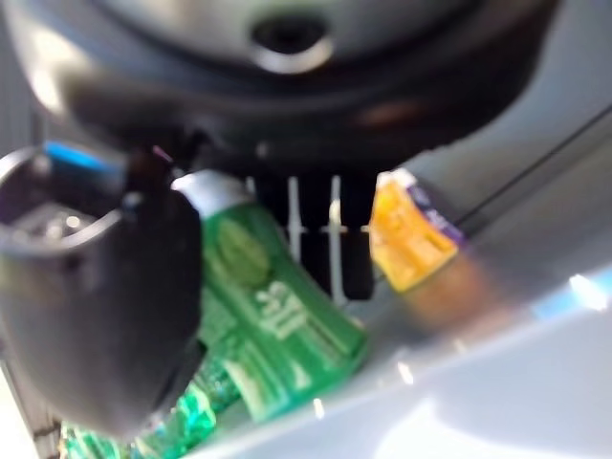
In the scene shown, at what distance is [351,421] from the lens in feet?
0.244

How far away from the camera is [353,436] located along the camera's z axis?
0.061 meters

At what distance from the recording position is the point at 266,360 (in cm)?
7.9

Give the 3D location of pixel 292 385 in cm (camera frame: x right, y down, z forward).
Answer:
(-0.4, 4.0, 8.0)

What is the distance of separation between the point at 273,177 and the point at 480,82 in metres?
0.055

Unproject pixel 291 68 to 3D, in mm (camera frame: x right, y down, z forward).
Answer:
(-3, -31, 53)

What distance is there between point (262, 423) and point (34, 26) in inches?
3.95

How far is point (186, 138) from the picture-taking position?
0.200ft

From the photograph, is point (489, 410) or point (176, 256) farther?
point (176, 256)

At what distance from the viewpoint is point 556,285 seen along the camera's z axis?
2.17 inches

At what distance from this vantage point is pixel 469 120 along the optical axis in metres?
0.061

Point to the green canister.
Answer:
(273, 324)

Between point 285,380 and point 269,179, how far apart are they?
2.26 inches

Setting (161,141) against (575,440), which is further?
(161,141)

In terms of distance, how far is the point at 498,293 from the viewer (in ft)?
0.232

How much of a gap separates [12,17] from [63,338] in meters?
0.067

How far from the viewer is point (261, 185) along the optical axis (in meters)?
0.093
